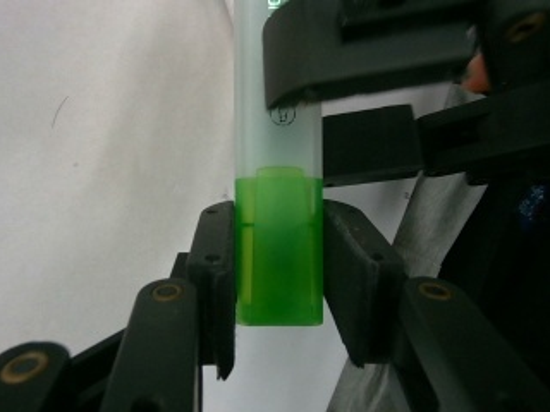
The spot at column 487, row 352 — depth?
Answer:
Roughly 5.3 cm.
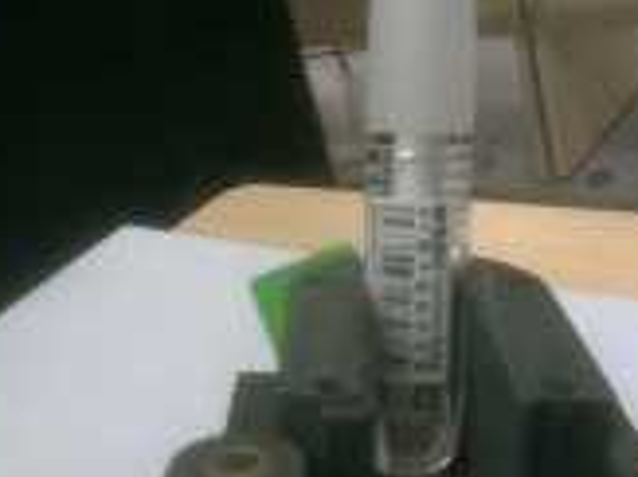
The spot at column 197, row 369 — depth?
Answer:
Roughly 38.6 cm.
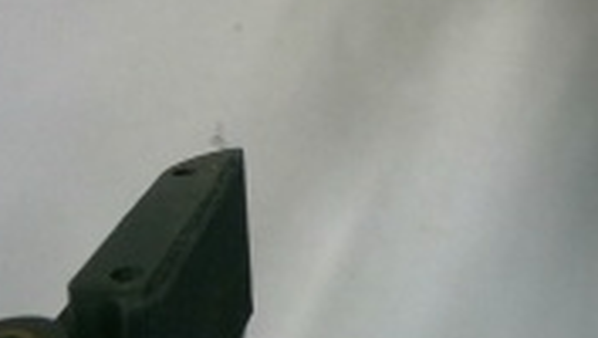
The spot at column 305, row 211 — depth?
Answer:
Roughly 17.8 cm.
